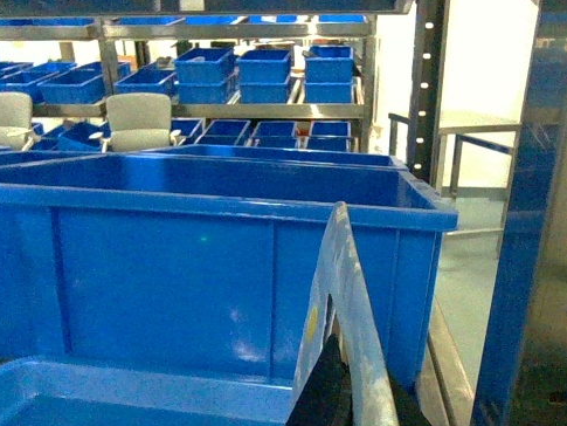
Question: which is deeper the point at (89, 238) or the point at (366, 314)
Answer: The point at (89, 238)

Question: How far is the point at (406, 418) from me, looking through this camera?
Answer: 6.9cm

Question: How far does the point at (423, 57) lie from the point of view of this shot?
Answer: 79.9cm

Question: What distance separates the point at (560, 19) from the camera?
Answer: 18.6cm

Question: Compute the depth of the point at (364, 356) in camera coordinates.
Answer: 7.9cm

